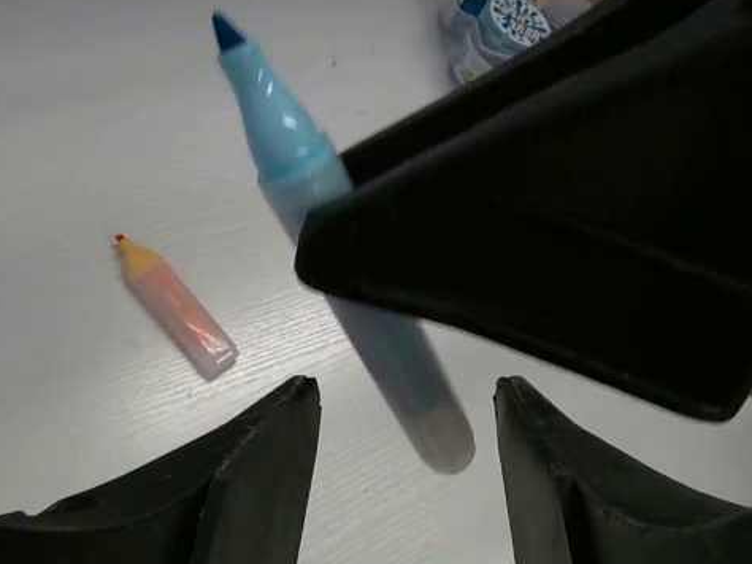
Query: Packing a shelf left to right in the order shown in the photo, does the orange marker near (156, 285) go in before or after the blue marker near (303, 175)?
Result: before
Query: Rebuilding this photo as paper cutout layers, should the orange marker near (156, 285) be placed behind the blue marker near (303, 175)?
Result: yes
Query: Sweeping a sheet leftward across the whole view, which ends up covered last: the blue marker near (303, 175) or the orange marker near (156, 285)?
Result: the orange marker
